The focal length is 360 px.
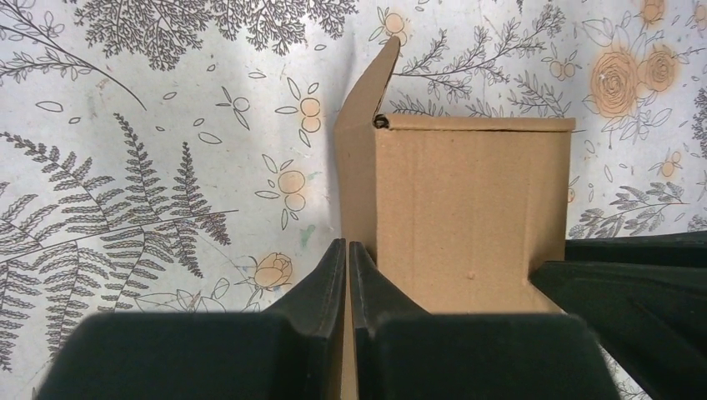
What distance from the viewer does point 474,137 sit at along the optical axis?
139 millimetres

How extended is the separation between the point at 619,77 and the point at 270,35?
21.7 cm

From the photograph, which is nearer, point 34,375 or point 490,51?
point 34,375

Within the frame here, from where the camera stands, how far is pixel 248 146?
0.540 ft

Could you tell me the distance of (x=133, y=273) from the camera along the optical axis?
0.16 metres

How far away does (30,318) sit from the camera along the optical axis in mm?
146

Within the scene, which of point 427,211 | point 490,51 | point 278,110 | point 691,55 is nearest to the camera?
point 427,211

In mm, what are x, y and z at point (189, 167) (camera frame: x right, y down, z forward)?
(-73, -16, 158)

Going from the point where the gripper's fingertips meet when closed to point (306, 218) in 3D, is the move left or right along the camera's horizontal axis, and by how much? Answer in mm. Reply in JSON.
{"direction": "left", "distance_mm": 22}

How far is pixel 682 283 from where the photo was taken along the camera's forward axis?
11.7 centimetres

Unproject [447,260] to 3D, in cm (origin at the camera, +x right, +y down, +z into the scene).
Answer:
(3.7, 2.3, 14.5)

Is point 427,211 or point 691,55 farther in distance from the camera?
point 691,55

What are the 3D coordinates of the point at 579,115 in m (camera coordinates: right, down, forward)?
(0.139, -0.055, 0.220)

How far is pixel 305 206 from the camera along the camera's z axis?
0.17m

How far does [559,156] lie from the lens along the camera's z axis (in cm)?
15.1

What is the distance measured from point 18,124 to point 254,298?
0.12 m

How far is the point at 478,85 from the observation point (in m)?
0.20

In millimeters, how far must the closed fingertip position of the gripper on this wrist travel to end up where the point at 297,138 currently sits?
60

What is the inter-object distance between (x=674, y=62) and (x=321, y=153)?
25.2 cm

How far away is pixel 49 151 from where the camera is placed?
0.14 m

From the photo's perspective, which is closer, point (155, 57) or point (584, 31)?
point (155, 57)

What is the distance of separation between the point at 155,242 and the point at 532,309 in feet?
0.56

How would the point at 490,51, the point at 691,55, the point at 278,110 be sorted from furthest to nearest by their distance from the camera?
the point at 691,55, the point at 490,51, the point at 278,110

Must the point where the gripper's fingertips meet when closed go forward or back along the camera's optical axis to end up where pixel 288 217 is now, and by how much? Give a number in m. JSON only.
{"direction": "forward", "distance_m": 0.024}

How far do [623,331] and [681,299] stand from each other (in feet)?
0.09

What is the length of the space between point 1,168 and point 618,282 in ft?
0.79

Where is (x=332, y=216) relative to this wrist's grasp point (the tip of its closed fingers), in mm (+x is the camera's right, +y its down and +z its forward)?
(-9, -13, 31)
